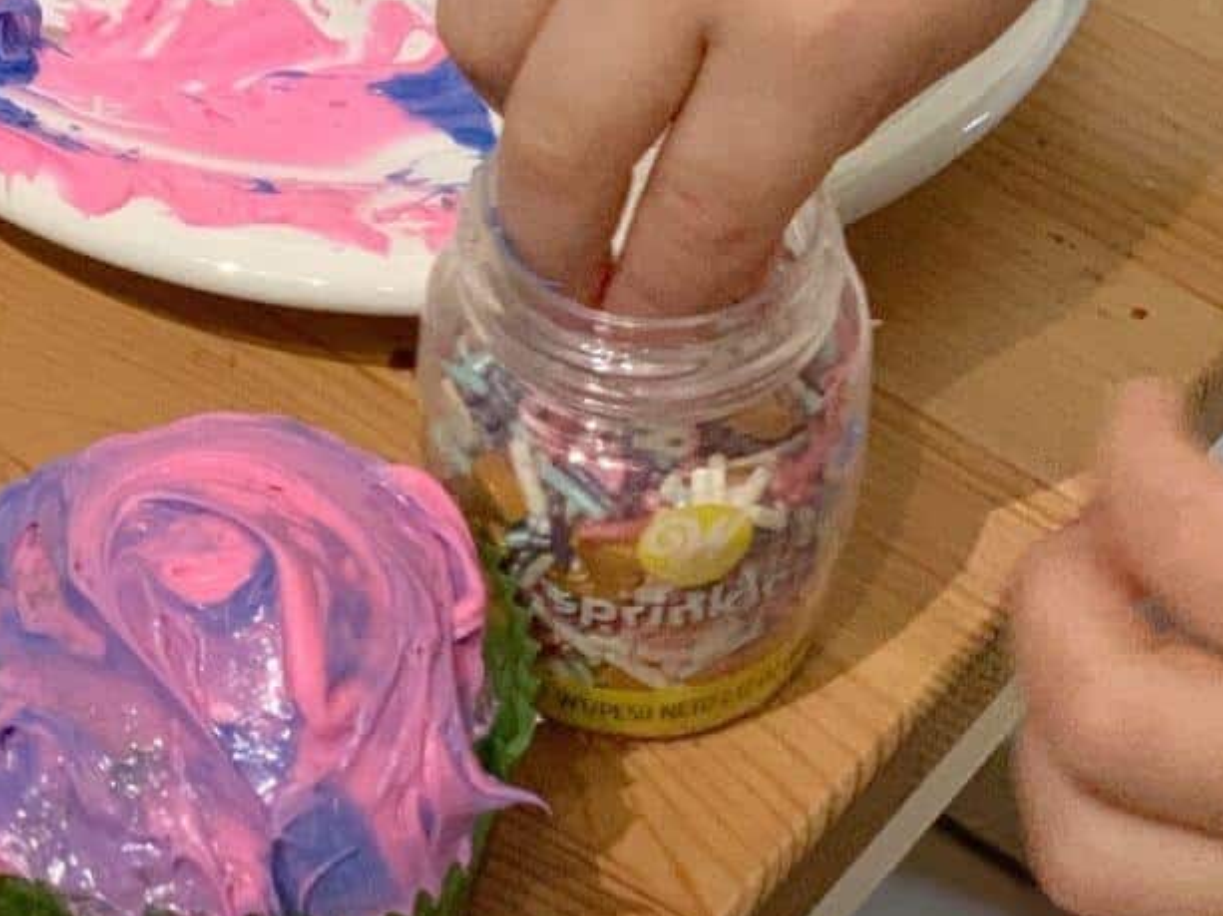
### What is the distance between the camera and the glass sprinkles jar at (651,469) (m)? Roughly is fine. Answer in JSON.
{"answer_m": 0.50}

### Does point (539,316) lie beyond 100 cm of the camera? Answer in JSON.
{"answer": false}

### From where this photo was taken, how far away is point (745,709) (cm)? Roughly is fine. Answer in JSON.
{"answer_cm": 52}

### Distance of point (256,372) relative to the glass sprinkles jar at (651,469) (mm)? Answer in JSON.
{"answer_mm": 76}

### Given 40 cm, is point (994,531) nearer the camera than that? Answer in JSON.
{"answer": false}

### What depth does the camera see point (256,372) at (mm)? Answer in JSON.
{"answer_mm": 561}

